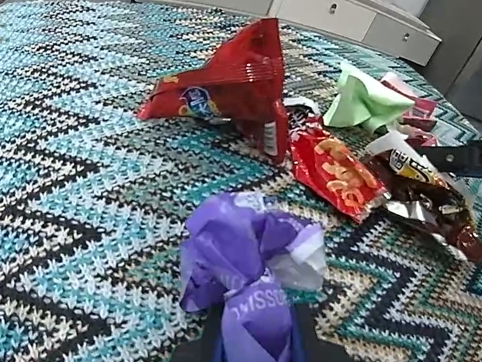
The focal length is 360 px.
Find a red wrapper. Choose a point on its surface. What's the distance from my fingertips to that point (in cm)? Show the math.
Where the fingertips would meet: pixel (259, 312), depth ≈ 13.1 cm
Red wrapper: pixel (324, 164), depth ≈ 20.9 cm
Ahead = object depth - fingertip depth = 20.9 - 13.1 = 7.8 cm
Right of the fingertips ≈ 3.8 cm
Down from the fingertips ≈ -6.6 cm
Total distance = sqrt(ahead^2 + right^2 + down^2) = sqrt(7.8^2 + 3.8^2 + (-6.6)^2) = 10.9 cm
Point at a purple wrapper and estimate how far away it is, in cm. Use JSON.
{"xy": [243, 249], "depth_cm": 11.7}
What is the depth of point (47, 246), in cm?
13.2
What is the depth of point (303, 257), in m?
0.131
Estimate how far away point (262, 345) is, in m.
0.105
